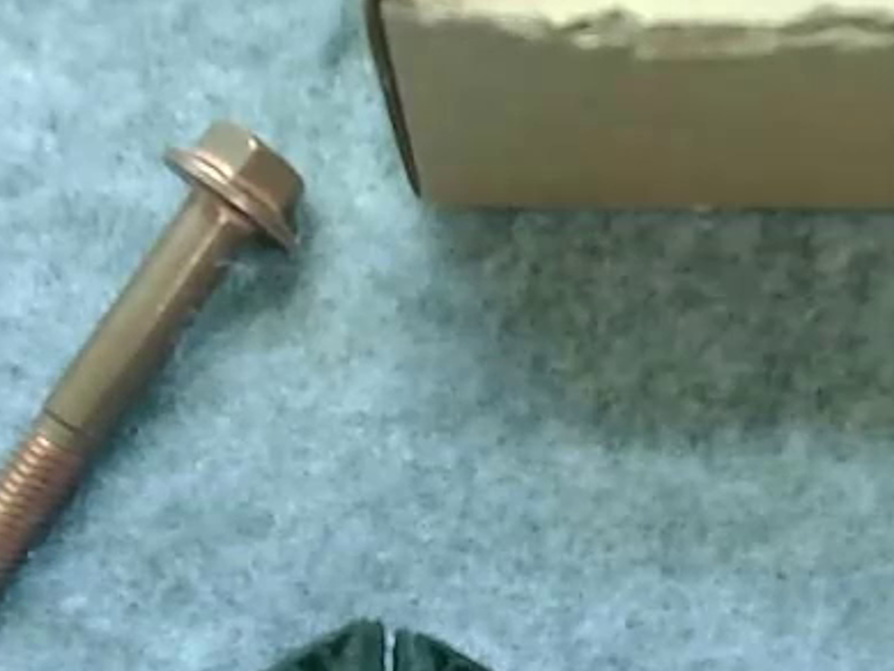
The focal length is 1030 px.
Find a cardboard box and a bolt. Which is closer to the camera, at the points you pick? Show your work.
Cardboard box: at (577, 56), depth: about 9.8 cm
Bolt: at (244, 194), depth: about 13.4 cm
Comparison: 9.8 < 13.4
Closer to the camera: cardboard box
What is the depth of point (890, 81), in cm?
10.2
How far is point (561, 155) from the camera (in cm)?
12.4
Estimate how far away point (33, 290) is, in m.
0.15
